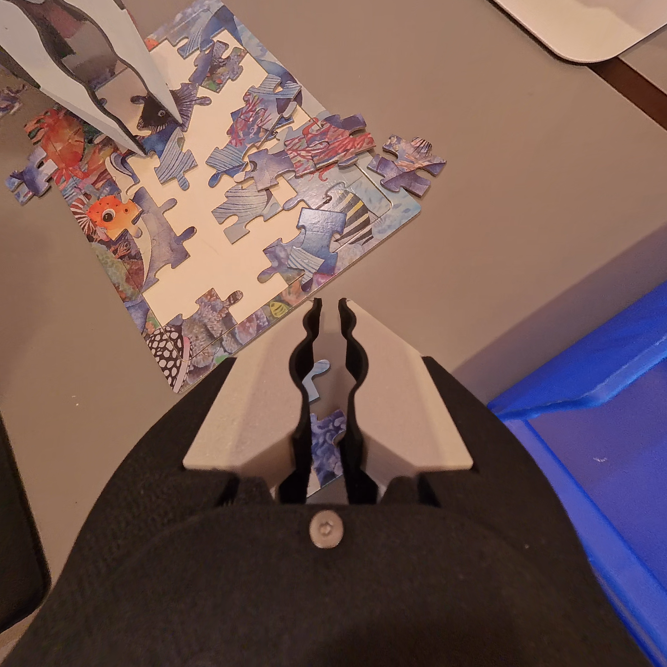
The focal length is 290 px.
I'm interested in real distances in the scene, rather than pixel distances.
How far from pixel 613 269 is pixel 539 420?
106mm

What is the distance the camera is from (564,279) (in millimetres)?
184

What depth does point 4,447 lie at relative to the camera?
0.20m

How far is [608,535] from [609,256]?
158mm

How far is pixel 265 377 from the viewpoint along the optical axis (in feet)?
0.28

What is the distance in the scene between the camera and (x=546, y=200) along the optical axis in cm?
19.4

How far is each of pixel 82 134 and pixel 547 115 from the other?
14.97 inches

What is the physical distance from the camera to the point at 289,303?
202 mm

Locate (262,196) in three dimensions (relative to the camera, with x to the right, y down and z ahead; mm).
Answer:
(-55, -106, 220)

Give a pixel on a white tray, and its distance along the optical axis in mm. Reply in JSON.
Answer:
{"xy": [582, 18], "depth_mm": 211}

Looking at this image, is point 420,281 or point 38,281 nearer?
point 420,281

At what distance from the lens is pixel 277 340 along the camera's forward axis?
102 millimetres

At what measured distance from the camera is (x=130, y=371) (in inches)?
8.16

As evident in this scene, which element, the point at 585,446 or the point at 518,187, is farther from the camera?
the point at 518,187

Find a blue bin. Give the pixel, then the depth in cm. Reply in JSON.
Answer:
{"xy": [582, 395], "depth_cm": 8.1}

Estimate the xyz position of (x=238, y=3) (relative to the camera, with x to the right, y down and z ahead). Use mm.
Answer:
(-88, -303, 259)

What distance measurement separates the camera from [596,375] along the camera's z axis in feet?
0.29

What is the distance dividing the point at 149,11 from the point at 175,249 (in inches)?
10.10

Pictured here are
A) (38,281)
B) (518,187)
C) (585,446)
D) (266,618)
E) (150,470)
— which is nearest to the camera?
(266,618)
